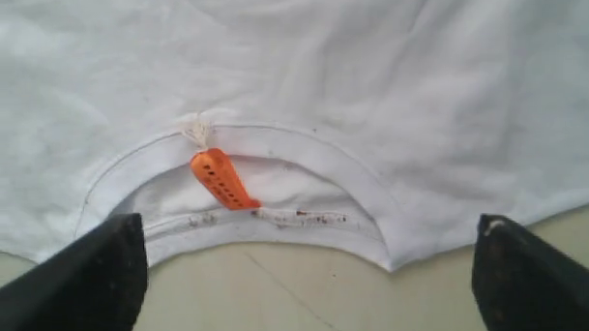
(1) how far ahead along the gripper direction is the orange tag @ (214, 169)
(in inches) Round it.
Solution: Around 5 in to go.
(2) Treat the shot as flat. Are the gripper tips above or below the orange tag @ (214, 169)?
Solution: In the shot, the gripper tips are below the orange tag @ (214, 169).
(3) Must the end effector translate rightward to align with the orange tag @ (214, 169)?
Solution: No.
